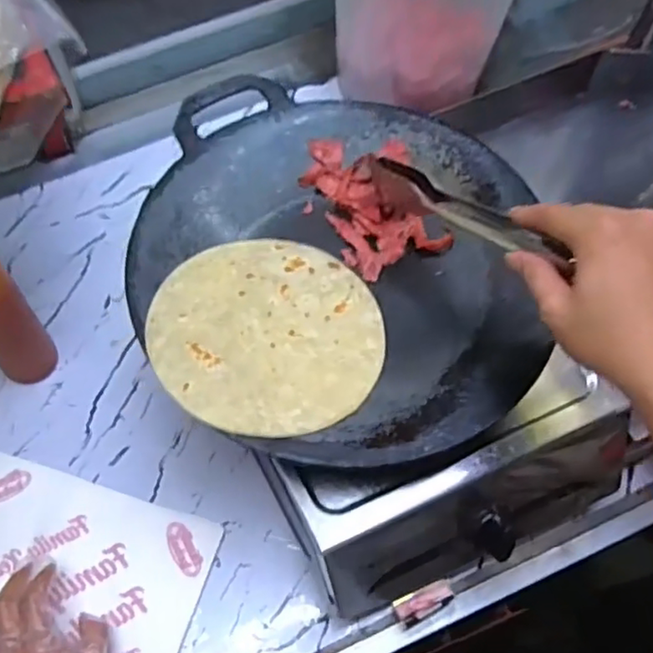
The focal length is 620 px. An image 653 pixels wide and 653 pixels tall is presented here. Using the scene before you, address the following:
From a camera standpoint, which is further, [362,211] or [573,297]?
[362,211]

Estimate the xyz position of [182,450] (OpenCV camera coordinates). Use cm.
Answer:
(-14.4, 12.5, 59.4)

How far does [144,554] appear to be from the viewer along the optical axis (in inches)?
20.71

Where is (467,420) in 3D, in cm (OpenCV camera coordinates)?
(9.9, 7.1, 45.2)

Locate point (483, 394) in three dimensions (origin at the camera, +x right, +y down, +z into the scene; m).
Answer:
(0.112, 0.055, 0.467)

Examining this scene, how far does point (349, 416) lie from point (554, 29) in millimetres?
702

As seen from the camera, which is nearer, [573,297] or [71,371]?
[573,297]

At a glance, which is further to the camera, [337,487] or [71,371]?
[71,371]

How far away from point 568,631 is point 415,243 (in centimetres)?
117.2

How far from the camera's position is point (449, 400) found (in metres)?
0.464

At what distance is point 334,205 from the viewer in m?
0.567

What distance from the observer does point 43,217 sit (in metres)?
0.731

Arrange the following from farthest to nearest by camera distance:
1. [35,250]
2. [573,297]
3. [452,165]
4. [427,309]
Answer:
[35,250] → [452,165] → [427,309] → [573,297]

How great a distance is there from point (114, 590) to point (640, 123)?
2.816 feet

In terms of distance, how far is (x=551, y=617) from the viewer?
1.346 meters

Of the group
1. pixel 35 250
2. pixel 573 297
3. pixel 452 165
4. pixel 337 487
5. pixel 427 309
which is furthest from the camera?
pixel 35 250

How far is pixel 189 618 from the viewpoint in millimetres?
504

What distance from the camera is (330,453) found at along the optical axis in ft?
1.406

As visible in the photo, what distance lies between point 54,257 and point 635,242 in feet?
1.879

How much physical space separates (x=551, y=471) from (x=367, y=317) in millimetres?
442

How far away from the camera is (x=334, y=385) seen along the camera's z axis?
467mm

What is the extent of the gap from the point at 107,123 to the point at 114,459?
433 mm

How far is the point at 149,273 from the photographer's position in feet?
1.638
